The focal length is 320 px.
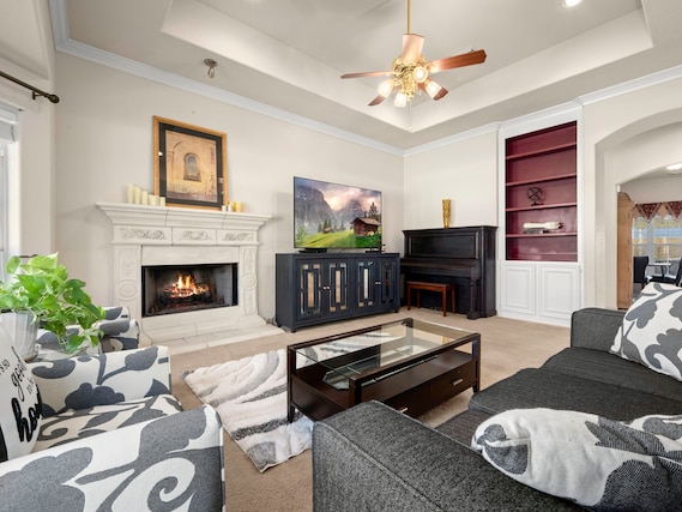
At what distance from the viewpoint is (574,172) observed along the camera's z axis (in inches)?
168

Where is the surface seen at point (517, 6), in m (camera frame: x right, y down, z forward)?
(1.60, -2.27, 2.99)

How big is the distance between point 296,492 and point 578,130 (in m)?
4.83

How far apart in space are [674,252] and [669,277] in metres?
1.22

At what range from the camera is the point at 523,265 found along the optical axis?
4546 mm

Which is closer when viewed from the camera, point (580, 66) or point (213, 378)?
point (213, 378)

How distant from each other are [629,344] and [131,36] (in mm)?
4174

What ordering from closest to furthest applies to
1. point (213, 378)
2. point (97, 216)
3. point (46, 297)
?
point (46, 297) → point (213, 378) → point (97, 216)

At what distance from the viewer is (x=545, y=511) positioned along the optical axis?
18.5 inches

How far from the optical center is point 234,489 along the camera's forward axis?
133cm

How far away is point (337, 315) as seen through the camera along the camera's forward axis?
4.17m

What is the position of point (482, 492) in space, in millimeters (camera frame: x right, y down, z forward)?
(218, 364, 506)

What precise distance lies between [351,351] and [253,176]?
8.96ft

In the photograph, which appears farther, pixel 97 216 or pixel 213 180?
pixel 213 180

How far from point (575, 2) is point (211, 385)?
4.35 meters

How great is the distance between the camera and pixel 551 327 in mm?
4045

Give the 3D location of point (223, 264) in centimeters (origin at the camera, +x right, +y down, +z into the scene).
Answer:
(-139, 10, 380)

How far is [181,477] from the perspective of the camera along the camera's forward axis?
0.70 m

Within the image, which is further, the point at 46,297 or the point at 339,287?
the point at 339,287

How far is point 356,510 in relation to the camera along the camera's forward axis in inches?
24.2

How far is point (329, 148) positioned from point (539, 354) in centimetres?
362

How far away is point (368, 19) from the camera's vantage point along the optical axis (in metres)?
3.17

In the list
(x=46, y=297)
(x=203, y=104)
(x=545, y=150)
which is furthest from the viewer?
(x=545, y=150)
